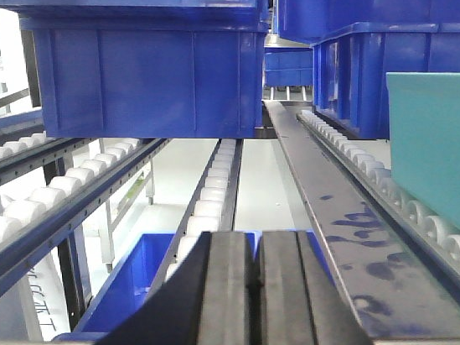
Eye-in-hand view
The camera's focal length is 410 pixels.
Is the 3 inches opening of the gripper wide enough for the dark blue bin @ (141, 78)? (yes/no) No.
which way must the dark blue bin @ (141, 78) travel sideways to end up centred in the photo? right
